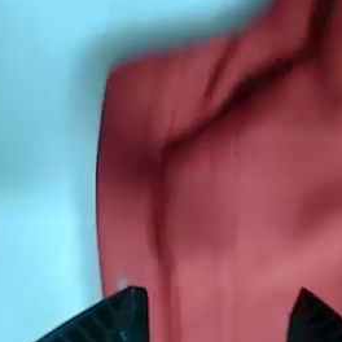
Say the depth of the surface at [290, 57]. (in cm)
approximately 15cm
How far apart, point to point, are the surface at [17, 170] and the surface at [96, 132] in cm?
approximately 2cm
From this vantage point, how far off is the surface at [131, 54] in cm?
approximately 14cm
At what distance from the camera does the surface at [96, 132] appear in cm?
approximately 15cm
